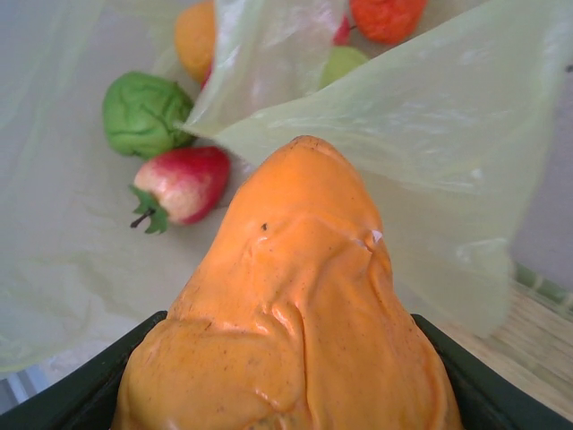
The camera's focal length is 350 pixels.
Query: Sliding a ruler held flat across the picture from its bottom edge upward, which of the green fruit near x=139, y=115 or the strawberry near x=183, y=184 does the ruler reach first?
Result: The strawberry.
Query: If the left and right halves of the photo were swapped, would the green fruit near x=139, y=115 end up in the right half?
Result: Yes.
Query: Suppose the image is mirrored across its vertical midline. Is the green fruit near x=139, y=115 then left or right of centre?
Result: Right.
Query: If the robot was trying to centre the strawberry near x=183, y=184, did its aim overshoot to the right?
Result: Yes.
